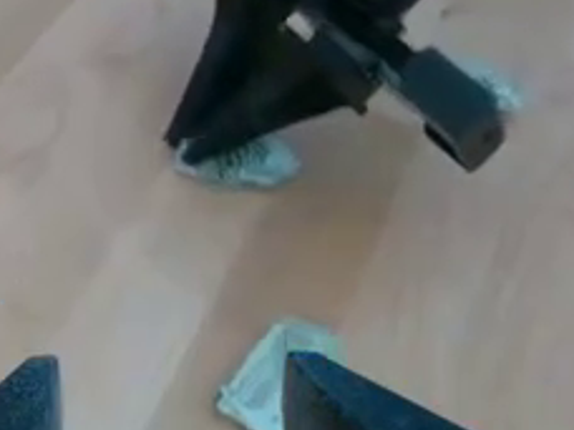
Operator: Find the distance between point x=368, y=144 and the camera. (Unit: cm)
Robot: 39 centimeters
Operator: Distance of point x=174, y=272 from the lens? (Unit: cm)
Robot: 32 centimeters
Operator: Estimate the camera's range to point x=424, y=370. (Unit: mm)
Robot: 321 millimeters
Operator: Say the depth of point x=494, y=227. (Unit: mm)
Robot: 374 millimeters
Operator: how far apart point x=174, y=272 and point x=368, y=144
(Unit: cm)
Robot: 12 centimeters
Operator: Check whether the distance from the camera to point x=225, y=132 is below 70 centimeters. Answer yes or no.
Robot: yes
